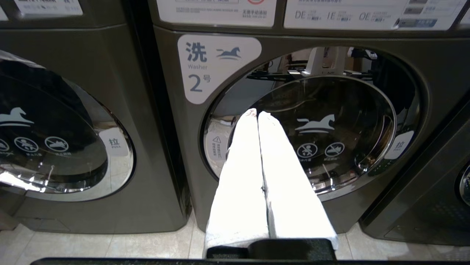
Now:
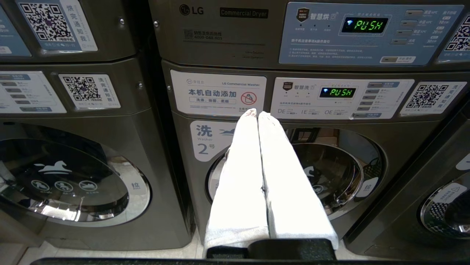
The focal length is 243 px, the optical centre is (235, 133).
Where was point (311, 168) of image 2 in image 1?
[331, 118]
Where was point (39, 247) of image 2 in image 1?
[13, 230]
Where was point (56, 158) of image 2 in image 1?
[12, 104]
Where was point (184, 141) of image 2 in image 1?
[170, 73]
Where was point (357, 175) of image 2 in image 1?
[387, 128]
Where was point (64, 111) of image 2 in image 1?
[5, 18]
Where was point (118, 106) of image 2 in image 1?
[79, 12]
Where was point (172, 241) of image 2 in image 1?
[164, 222]
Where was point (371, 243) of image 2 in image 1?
[393, 224]
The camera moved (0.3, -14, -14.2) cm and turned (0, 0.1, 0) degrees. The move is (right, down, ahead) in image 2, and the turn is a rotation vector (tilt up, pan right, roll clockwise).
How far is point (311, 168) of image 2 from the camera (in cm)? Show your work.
Same point in image 1: (331, 118)
Lens distortion: small
Corrected for the turn = (331, 118) rotated by (0, -0.1, 0) degrees = (331, 118)
Parallax in y = 118 - 168 = -50 px
Pixels from centre = 118 - 133 = -15 px
Depth = (focal length × move down - pixels from centre × move ahead) / parallax = (243 × (-14) - (-15) × (-14.2)) / (-50) = (-3402 - 213) / (-50) = -3615 / (-50) = 72.3 cm
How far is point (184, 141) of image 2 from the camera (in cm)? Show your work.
Same point in image 1: (170, 73)
Lens distortion: small
Corrected for the turn = (170, 73) rotated by (0, -0.1, 0) degrees = (170, 73)
Parallax in y = 73 - 141 = -68 px
Pixels from centre = 73 - 133 = -60 px
Depth = (focal length × move down - pixels from centre × move ahead) / parallax = (243 × (-14) - (-60) × (-14.2)) / (-68) = (-3402 - 852) / (-68) = -4254 / (-68) = 62.6 cm
